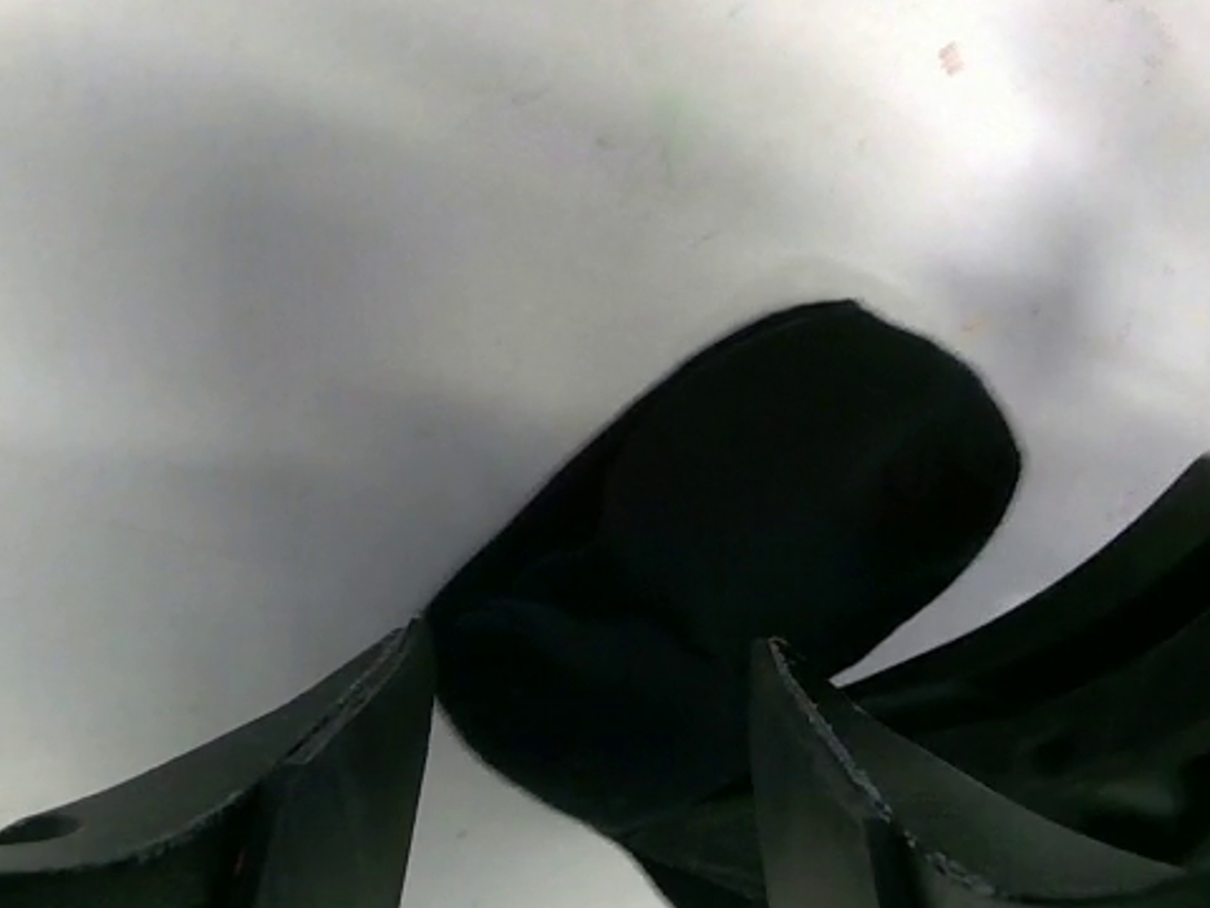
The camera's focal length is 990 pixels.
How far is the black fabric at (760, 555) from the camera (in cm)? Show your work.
Real span ≈ 12.3 cm
Edges: (560, 808), (929, 344)
Span in pixels = √((929 − 560)² + (808 − 344)²) = 593 px
Depth = focal length × real span / span in pixels = 990 × 12.3 / 593 = 20.5 cm
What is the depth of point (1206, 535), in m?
0.151
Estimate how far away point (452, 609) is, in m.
0.177
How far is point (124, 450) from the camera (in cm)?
14.0
